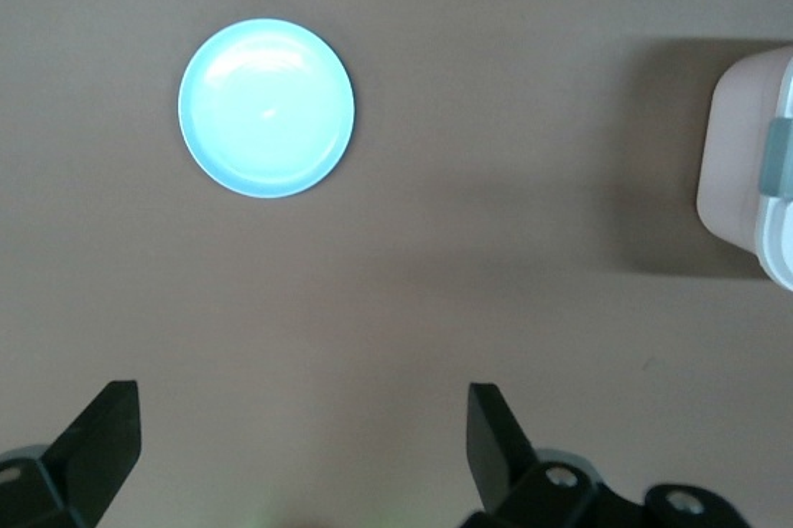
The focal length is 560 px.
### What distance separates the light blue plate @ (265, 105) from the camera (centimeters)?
approx. 59.7 centimeters

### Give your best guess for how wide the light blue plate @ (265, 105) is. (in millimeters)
approx. 185 millimeters

